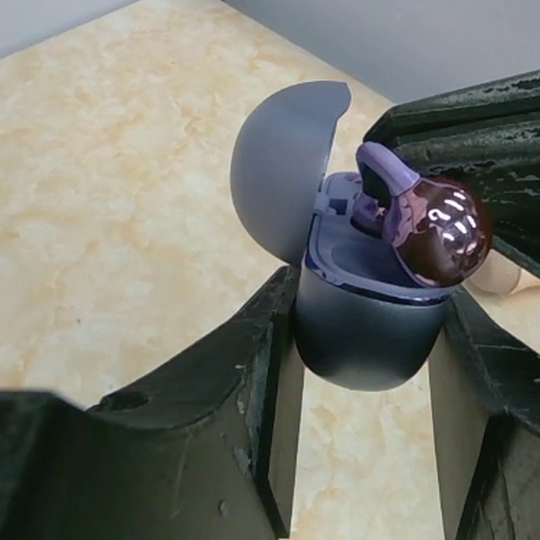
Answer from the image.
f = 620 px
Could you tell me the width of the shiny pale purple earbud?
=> Looks like 0.015 metres.
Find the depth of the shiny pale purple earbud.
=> Estimated at 0.105 metres.
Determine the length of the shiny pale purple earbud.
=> around 0.029 metres
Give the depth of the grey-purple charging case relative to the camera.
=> About 0.103 metres from the camera.
